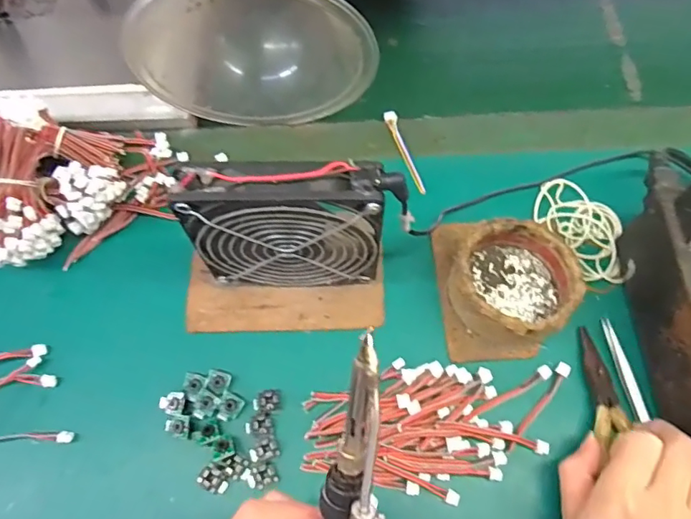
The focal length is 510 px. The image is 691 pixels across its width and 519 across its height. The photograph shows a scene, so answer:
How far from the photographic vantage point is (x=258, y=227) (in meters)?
0.303

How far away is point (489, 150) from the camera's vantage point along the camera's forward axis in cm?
44.7

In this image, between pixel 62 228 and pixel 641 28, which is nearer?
pixel 62 228

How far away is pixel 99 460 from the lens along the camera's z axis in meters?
0.817

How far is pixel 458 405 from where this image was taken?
13.26 inches

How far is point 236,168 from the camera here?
28.5cm

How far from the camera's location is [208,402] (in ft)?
1.124

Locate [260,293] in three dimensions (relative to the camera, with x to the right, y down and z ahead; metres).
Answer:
(-0.064, 0.026, 0.383)

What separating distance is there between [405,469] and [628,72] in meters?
0.415

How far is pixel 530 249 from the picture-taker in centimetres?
38.8

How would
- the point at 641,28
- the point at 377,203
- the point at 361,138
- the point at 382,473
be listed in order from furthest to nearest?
1. the point at 641,28
2. the point at 361,138
3. the point at 382,473
4. the point at 377,203

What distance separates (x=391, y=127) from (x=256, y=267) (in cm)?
18.4

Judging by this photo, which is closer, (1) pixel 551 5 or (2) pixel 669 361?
(2) pixel 669 361

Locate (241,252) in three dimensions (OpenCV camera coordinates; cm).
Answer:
(-6.7, -0.4, 32.7)

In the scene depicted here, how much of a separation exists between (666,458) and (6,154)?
463 millimetres

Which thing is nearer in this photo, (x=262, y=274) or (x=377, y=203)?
(x=377, y=203)

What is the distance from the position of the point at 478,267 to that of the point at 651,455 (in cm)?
16.2

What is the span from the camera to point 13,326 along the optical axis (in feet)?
2.510

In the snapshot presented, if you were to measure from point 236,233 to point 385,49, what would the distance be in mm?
284

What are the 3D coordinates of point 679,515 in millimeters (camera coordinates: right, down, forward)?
(174, 133, 265)

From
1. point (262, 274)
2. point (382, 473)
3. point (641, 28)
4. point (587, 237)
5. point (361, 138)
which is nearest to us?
point (382, 473)

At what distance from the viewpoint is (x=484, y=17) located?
0.515 metres

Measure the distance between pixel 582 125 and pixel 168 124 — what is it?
1.183 ft
